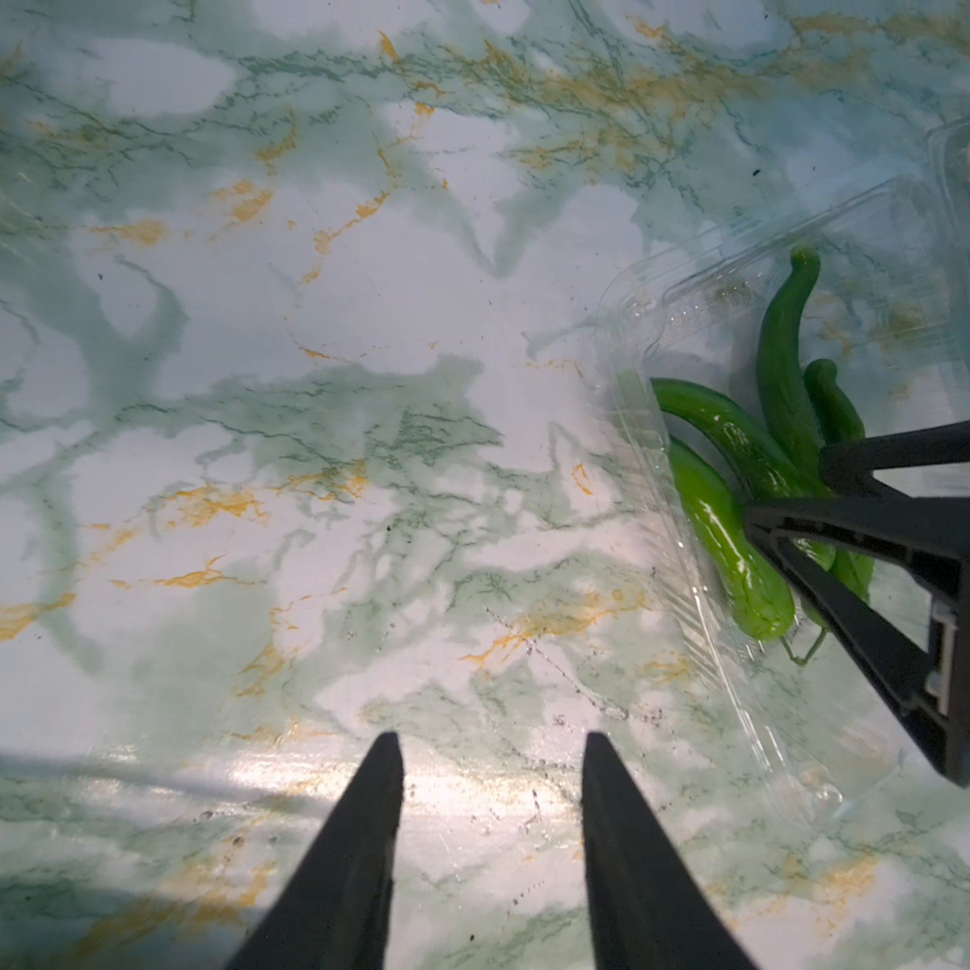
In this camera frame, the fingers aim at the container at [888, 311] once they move up.
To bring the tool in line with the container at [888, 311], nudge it right.
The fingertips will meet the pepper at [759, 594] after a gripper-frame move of 10.3 cm to the right, 4.6 cm down and 9.6 cm forward.
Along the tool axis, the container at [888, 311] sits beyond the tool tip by 18.1 cm.
